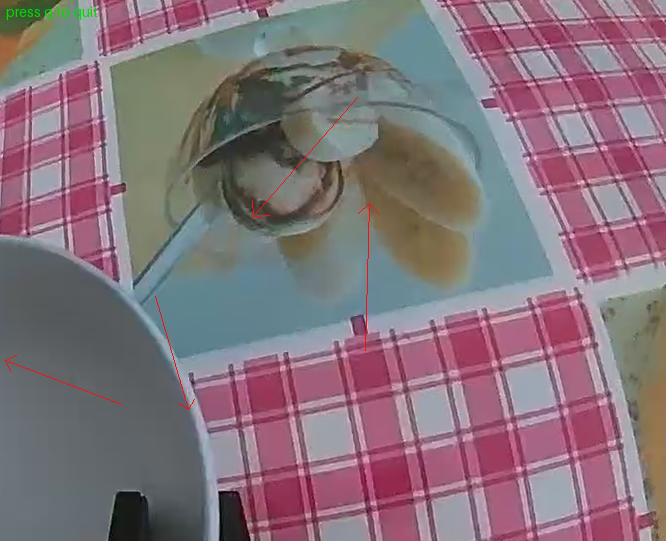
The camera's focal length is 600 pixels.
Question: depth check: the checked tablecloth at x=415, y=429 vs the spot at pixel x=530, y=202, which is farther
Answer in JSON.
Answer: {"result": "spot at pixel x=530, y=202"}

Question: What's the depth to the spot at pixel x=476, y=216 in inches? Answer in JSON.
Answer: {"result_in": 6.4}

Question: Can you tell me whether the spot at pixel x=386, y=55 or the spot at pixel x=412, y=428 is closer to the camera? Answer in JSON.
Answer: {"result": "spot at pixel x=412, y=428"}

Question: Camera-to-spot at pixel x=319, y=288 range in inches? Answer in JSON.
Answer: {"result_in": 6.1}

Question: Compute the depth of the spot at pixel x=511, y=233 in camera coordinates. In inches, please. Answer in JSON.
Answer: {"result_in": 6.3}

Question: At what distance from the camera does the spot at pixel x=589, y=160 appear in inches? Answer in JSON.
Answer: {"result_in": 6.7}

